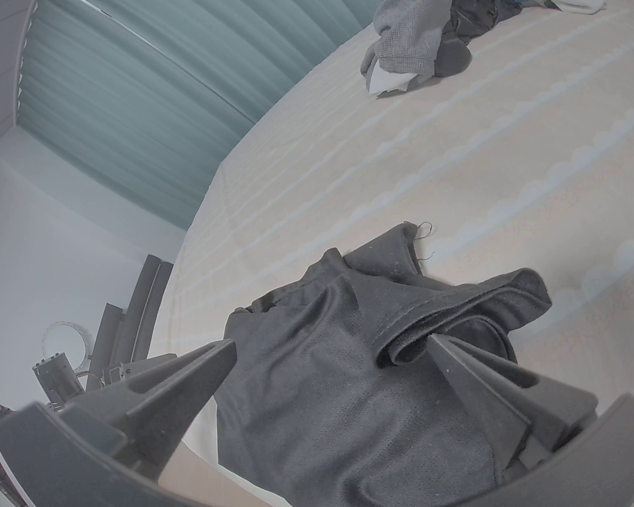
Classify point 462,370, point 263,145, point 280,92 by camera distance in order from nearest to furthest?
point 462,370, point 263,145, point 280,92

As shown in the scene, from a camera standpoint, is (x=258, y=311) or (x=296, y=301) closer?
(x=296, y=301)

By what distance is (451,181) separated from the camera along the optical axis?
0.525 ft

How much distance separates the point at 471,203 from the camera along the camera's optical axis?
0.462 feet

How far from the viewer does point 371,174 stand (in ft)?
0.770

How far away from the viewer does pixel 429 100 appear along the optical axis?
21.2cm

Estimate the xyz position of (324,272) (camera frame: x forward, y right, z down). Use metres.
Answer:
(0.202, 0.007, 0.018)

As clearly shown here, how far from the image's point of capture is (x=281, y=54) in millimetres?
996

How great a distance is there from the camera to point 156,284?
6.327 feet

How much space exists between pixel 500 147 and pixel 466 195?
0.059 meters

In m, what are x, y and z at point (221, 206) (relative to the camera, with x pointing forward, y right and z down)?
(0.705, -0.339, -0.162)

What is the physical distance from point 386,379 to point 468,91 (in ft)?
0.995

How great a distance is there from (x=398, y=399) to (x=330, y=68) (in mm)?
930

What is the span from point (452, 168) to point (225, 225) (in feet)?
1.770

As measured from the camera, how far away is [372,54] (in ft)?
0.970

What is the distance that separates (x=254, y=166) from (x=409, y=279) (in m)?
0.618

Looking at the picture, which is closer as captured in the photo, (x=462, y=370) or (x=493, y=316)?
(x=462, y=370)

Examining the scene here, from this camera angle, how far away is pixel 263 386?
0.612ft

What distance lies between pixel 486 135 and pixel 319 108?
439 millimetres

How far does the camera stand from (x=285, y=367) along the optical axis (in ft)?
0.590

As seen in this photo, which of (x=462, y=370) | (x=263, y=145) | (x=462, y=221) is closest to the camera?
(x=462, y=370)

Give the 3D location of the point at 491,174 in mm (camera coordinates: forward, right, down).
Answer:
(134, 142, -61)
